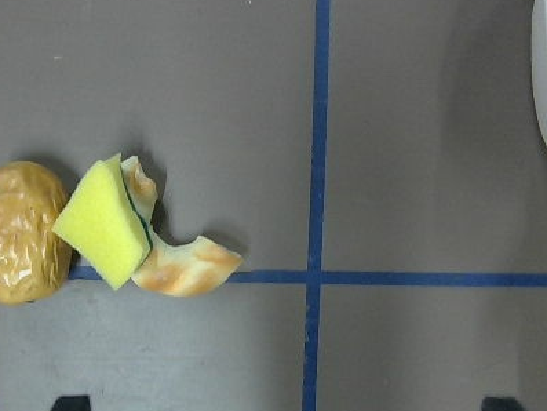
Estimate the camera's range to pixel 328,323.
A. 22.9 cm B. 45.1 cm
B. 45.1 cm
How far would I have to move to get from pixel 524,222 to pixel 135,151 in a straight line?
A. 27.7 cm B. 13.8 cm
A. 27.7 cm
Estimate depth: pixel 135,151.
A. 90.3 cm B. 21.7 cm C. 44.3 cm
C. 44.3 cm
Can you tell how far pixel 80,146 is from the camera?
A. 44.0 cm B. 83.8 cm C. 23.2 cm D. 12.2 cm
A. 44.0 cm
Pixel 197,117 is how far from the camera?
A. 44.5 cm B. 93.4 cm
A. 44.5 cm
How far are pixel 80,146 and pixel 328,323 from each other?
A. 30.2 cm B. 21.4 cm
B. 21.4 cm
